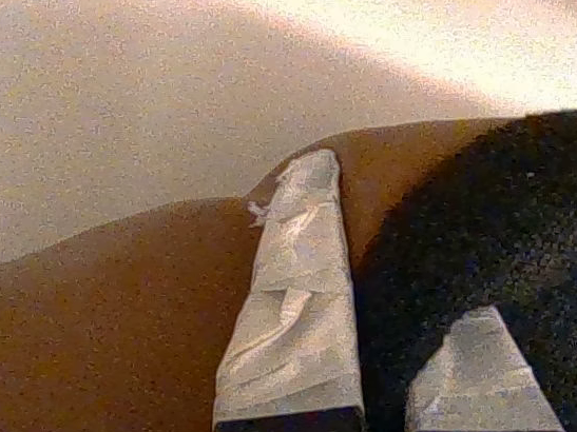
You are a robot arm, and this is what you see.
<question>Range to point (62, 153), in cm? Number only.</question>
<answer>32.1</answer>
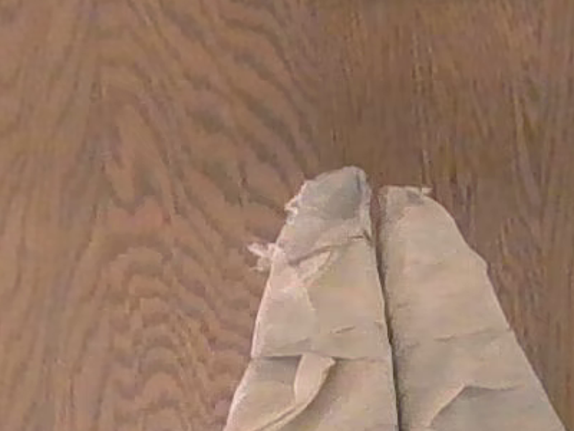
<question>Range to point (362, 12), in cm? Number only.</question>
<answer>56.1</answer>
